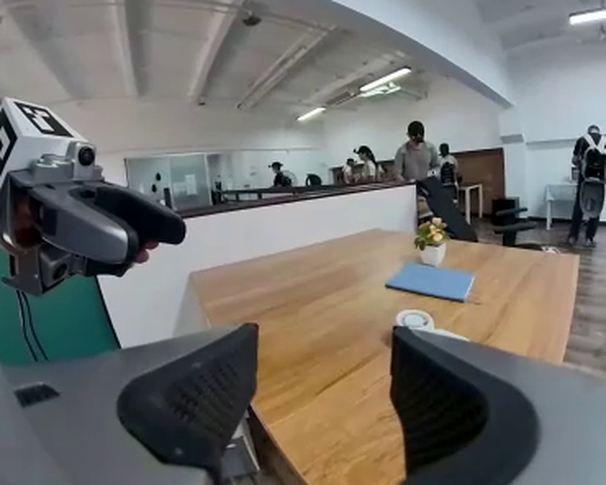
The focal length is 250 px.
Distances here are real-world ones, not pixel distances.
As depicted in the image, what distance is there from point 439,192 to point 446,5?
222.2 centimetres

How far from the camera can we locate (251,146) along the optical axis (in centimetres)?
575.9

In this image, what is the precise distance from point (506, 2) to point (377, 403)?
4.607 metres

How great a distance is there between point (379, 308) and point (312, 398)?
0.287 m

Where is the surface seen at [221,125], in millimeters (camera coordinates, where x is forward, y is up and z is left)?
(5671, 2866, 2091)

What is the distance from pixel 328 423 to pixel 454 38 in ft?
10.511

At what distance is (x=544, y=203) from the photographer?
121.04 inches

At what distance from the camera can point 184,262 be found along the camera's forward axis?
2.998 ft

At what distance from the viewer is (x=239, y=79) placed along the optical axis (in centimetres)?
472.2

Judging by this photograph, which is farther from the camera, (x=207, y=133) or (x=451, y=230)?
(x=207, y=133)

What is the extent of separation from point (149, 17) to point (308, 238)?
13.214 feet

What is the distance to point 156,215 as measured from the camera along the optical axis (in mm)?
207

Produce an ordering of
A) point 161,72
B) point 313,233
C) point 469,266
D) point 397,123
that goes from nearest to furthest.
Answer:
1. point 469,266
2. point 313,233
3. point 161,72
4. point 397,123

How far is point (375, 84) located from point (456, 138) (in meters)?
2.003

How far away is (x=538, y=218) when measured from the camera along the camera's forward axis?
10.645 ft

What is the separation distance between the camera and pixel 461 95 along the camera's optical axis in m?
3.818

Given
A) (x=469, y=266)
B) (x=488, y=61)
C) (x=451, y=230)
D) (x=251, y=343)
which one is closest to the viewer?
(x=251, y=343)

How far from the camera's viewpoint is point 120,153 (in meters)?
4.738

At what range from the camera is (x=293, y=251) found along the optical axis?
3.654ft

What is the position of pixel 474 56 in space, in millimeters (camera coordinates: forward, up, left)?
(2033, 2201, -2032)

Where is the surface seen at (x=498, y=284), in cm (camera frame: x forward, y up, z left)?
(55.1, -12.9, -52.1)

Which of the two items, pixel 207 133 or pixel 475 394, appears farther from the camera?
pixel 207 133

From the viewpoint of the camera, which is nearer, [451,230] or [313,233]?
[313,233]
